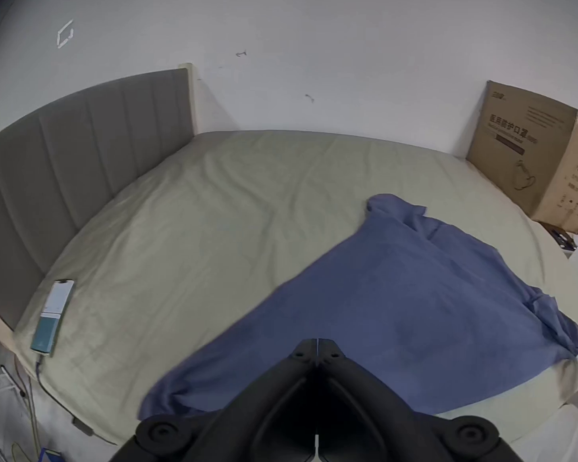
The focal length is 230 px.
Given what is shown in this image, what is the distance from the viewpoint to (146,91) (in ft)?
2.026

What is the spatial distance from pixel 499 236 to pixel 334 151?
0.618 m

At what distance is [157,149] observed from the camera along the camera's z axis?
0.766m

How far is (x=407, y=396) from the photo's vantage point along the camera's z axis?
0.182m

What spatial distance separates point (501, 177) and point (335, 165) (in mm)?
806

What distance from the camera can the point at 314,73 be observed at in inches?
34.25

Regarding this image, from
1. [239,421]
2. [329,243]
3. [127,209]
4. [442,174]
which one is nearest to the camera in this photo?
[239,421]

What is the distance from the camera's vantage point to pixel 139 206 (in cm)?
51.0

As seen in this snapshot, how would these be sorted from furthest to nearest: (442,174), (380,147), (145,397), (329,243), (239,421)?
(380,147) > (442,174) > (329,243) > (145,397) > (239,421)

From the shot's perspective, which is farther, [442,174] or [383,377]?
[442,174]

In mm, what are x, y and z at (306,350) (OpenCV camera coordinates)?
(7, 54, 92)

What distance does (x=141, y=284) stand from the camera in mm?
322

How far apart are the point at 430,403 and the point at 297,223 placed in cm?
37.5

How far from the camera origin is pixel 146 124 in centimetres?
66.8

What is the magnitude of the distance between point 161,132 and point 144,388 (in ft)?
2.883

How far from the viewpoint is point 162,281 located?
32.8 centimetres

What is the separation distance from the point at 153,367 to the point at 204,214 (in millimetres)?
322

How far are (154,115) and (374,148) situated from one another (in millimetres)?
886

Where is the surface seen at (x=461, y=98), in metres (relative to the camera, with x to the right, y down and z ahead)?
(0.838, -0.702, 0.784)

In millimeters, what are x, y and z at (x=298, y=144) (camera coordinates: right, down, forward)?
(32, -337, 840)

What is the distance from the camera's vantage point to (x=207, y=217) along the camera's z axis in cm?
46.1

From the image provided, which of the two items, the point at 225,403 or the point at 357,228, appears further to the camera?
the point at 357,228
